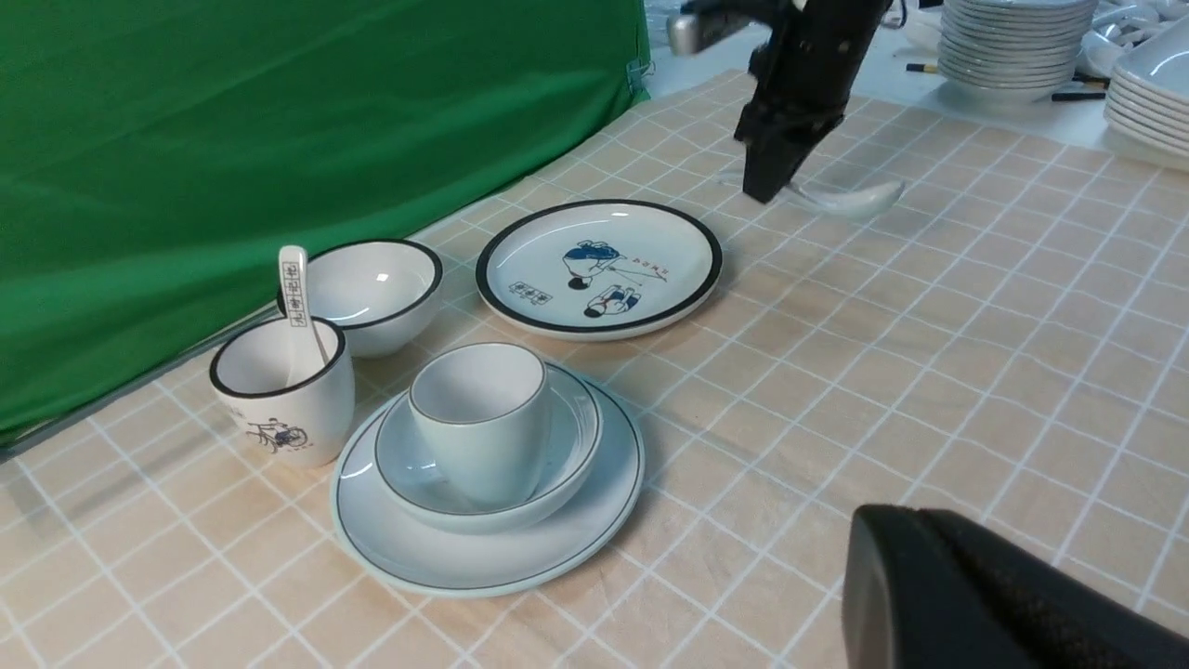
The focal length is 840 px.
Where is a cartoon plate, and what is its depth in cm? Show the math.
Pixel: (600, 268)
Edges: (476, 270), (721, 270)
Apparent span = 721 - 476 = 245 px
Real span ≈ 18.7 cm
Distance = focal length · real span / apparent span = 840 · 18.7 / 245 = 64.1 cm
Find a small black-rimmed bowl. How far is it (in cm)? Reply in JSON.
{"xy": [373, 280], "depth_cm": 62.0}
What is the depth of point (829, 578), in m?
0.430
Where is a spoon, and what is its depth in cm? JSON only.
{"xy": [307, 351], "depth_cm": 51.5}
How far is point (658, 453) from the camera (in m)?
0.509
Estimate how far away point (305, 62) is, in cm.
62.9
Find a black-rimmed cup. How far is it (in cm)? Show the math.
Pixel: (291, 416)
Edges: (281, 318), (281, 461)
Apparent span = 461 - 318 = 143 px
Real span ≈ 8.7 cm
Distance = focal length · real span / apparent span = 840 · 8.7 / 143 = 51.1 cm
